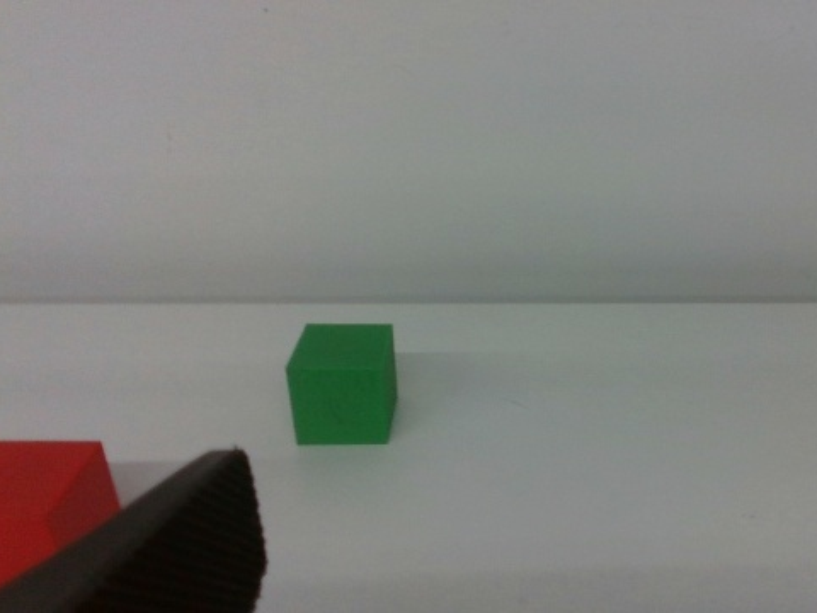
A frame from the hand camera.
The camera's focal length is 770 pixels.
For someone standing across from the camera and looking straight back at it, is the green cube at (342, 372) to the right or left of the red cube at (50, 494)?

left

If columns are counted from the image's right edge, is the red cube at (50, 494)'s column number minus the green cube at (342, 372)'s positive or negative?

positive

